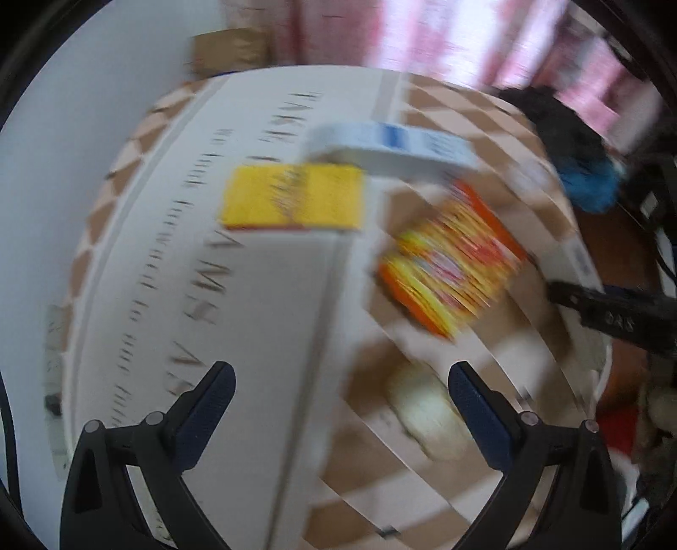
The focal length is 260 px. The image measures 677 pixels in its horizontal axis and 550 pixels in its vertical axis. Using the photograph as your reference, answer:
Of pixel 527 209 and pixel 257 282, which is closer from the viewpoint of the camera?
pixel 257 282

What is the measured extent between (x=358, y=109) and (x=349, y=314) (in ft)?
0.686

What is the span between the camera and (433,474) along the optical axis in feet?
0.445

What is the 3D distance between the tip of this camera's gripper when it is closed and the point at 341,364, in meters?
0.030

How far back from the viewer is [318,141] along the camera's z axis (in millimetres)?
183

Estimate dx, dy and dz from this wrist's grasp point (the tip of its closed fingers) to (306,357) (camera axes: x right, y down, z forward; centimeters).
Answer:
(-2.1, 1.0, 2.7)

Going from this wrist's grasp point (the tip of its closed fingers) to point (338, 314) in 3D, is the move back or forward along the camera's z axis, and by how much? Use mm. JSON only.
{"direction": "forward", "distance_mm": 35}

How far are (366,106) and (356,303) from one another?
209mm

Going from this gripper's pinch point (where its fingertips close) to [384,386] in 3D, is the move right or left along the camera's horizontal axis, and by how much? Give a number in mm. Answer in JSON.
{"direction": "right", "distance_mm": 28}

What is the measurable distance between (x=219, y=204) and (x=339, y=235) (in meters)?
0.101

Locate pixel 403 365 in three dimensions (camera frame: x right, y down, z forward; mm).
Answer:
(40, 50, 158)

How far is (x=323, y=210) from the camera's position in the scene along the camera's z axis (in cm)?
17.3

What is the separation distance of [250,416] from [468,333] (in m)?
0.157

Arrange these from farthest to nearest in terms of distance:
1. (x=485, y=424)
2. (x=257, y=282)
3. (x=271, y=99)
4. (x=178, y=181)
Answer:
1. (x=271, y=99)
2. (x=178, y=181)
3. (x=257, y=282)
4. (x=485, y=424)

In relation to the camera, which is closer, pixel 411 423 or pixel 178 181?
pixel 411 423

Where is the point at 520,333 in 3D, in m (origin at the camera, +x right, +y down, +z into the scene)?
(0.140, 0.036, 0.164)

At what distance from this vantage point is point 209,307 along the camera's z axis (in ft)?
0.536

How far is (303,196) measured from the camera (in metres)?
0.176

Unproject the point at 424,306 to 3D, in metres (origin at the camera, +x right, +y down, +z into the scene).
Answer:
(0.052, 0.012, 0.156)

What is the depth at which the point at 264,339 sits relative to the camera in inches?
6.27

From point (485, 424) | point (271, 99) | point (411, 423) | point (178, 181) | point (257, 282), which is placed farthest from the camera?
point (271, 99)

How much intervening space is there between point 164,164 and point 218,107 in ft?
0.311

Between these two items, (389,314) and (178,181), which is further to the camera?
(178,181)

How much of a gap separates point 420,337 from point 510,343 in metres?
0.076

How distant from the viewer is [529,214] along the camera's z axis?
0.195 m

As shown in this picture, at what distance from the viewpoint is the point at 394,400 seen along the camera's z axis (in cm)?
15.1

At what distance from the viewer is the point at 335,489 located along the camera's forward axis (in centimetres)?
13.3
